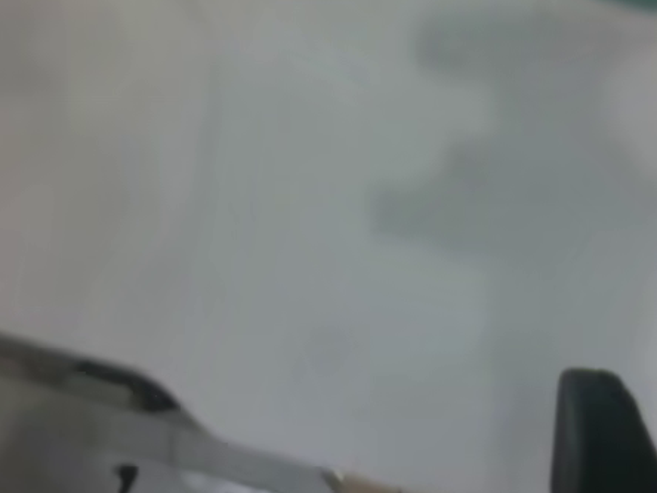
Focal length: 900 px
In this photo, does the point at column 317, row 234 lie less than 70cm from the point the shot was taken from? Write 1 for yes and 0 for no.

1

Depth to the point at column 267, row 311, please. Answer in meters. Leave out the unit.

0.457

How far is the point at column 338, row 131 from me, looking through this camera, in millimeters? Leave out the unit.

437

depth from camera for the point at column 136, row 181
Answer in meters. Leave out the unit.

0.448

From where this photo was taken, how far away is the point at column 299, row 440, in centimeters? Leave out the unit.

47.0

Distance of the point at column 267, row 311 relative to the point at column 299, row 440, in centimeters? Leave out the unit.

7.0

